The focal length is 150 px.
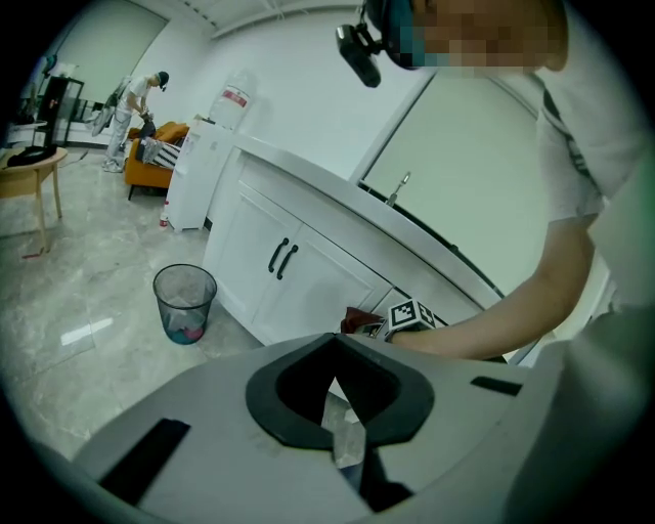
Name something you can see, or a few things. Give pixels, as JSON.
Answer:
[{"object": "white water dispenser", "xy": [195, 175]}, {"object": "metal tap", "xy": [399, 187]}, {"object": "orange sofa", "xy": [149, 176]}, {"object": "round wooden table", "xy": [32, 169]}]

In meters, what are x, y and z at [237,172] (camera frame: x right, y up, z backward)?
(-0.315, 0.301, -0.442)

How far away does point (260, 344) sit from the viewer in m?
0.661

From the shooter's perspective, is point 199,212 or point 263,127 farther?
point 199,212

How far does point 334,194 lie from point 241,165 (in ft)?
1.206

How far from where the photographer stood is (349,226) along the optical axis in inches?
14.90

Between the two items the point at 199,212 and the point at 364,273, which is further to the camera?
the point at 199,212

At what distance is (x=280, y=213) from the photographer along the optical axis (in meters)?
0.424

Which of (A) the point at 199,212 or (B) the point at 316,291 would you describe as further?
(A) the point at 199,212

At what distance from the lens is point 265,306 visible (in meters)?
0.505

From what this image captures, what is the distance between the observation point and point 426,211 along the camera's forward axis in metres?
0.849

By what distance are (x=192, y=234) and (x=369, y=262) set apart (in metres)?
1.417

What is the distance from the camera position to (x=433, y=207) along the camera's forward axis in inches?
32.74

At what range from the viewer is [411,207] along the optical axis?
87.2cm

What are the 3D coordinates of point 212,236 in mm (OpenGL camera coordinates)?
(-470, 93, -527)

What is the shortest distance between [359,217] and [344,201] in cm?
5.8

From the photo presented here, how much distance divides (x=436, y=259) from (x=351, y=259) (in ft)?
0.659

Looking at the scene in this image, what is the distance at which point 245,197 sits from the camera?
0.450 m
